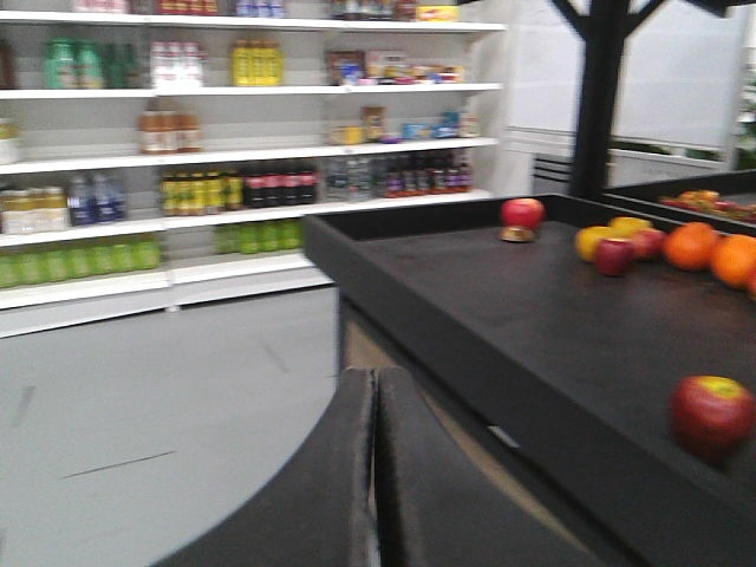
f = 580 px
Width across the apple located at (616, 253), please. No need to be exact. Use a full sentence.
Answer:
A grasp on the apple located at (616, 253) requires a jaw opening of about 7 cm.
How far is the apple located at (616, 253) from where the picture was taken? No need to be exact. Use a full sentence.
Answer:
The distance between the lens and the apple located at (616, 253) is 109 cm.
